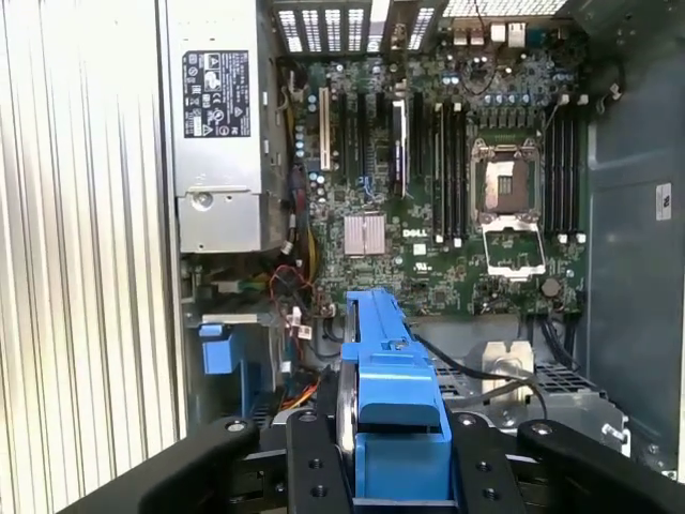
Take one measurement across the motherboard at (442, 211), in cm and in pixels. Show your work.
Real size ≈ 29.7 cm
Edges: (439, 45), (444, 314)
Size in pixels = √((444 - 439)² + (314 - 45)²) = 269 px
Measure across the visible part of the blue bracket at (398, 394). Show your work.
Real size ≈ 2.0 cm
Edges: (358, 399), (438, 391)
Size in pixels = √((438 - 358)² + (399 - 391)²) = 80 px
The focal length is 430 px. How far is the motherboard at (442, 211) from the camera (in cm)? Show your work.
Distance = focal length × real size / size in pixels = 430 × 29.7 / 269 = 47.5 cm
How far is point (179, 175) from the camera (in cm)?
32.6
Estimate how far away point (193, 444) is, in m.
0.097
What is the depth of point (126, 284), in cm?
50.9
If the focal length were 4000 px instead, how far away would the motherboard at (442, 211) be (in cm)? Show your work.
Distance = focal length × real size / size in pixels = 4000 × 29.7 / 269 = 441.6 cm
